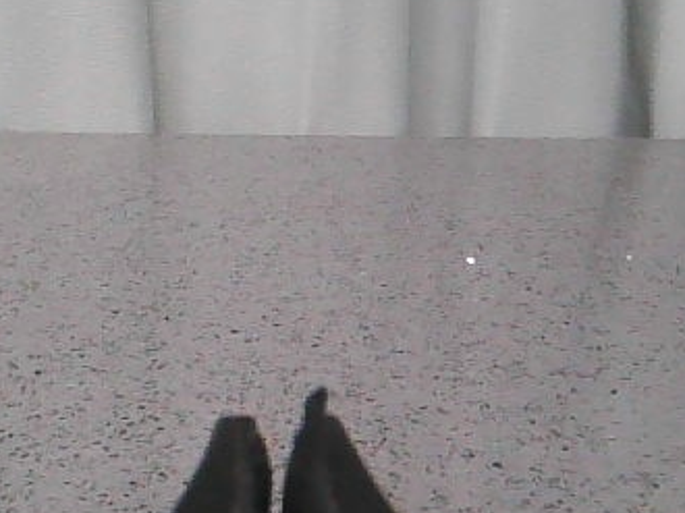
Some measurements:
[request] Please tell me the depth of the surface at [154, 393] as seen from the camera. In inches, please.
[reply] approx. 13.2 inches
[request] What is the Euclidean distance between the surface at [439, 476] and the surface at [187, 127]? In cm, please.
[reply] approx. 40.2 centimetres
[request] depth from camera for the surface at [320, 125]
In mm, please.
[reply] approx. 631 millimetres
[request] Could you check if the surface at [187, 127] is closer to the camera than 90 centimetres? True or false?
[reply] true
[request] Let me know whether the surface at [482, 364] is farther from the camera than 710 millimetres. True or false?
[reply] false
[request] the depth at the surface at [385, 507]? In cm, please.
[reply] approx. 9.3 centimetres
